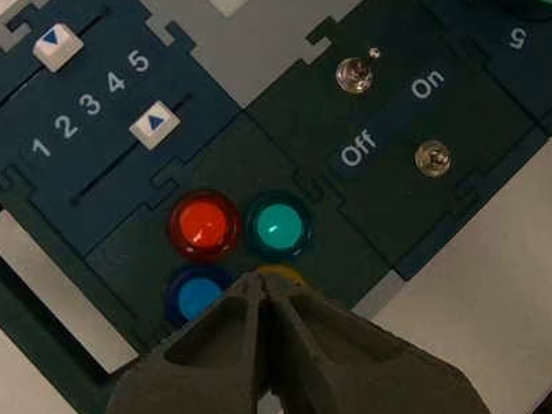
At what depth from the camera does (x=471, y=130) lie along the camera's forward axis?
0.289m

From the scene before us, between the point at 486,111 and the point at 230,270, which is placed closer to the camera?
the point at 230,270

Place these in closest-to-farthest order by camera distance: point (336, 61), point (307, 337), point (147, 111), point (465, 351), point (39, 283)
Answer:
point (307, 337)
point (147, 111)
point (336, 61)
point (39, 283)
point (465, 351)

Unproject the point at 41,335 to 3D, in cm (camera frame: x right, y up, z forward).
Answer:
(-10.3, -5.6, 25.4)

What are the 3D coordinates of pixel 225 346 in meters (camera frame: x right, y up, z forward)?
(-0.008, -0.022, 0.096)

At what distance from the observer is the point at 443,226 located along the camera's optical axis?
28.4 cm

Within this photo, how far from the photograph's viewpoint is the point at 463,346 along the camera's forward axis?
37.0cm

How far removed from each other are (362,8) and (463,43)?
51 millimetres

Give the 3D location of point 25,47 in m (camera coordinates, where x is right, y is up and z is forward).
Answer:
(-0.116, 0.074, 0.262)

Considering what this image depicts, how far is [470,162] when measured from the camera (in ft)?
0.944

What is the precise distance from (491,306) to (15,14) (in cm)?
31.2

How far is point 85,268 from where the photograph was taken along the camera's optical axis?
25.8 cm

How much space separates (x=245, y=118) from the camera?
27.4cm

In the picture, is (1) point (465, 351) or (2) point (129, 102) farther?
(1) point (465, 351)

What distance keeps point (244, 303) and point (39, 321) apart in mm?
177

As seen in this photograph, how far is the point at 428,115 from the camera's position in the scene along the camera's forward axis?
28.6 cm

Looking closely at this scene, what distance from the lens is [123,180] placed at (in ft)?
0.866

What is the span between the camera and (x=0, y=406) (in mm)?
332

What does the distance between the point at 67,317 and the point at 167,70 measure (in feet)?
0.521

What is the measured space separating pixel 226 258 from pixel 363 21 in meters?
0.130

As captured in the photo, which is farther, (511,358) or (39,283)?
(511,358)

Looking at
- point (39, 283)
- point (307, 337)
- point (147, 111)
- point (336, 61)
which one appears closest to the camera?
point (307, 337)

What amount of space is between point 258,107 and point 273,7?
0.162ft
